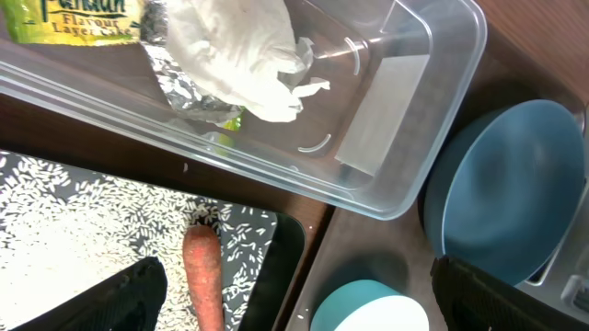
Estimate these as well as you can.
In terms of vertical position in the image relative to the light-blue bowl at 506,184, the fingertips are further down.
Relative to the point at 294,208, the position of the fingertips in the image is lower.
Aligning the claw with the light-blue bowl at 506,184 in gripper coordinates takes 247 millimeters right and 101 millimeters down.
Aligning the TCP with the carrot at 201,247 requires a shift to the left.
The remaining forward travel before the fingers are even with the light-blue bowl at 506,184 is 234 millimeters.
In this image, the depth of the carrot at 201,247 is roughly 210 millimeters.
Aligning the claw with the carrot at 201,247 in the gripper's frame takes 67 millimeters left and 72 millimeters down.
